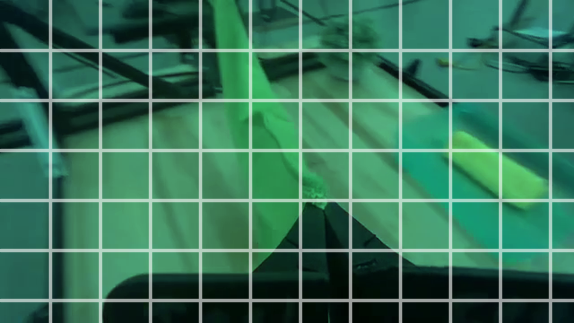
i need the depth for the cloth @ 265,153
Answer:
16.0 centimetres.
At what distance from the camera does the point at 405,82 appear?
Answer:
70.9 centimetres.
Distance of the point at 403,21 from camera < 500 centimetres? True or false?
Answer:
True.
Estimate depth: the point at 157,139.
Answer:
55.3 centimetres.
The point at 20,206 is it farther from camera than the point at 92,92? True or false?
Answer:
False.
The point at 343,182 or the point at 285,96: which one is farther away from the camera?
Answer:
The point at 285,96.
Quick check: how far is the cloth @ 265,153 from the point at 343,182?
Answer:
34.2 centimetres.
